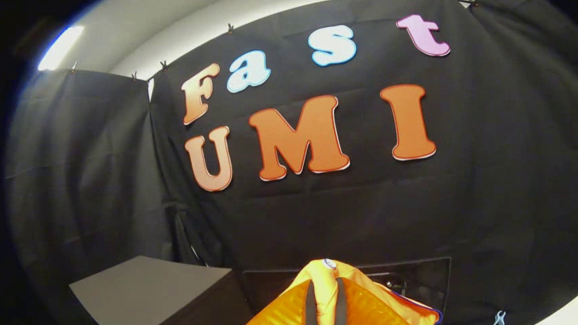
the black cloth wall at pixel column 497, row 175 z-depth (millimeters): 548
the spot at column 200, row 195 depth from viewpoint (millimeters): 1095
front-most of the spot at column 246, row 39, the spot at column 491, row 100: spot at column 491, row 100
straight-line distance the spot at column 246, row 39 to the spot at column 304, row 157 (millimeters): 816
the spot at column 217, row 290 depth estimate (millimeters): 331
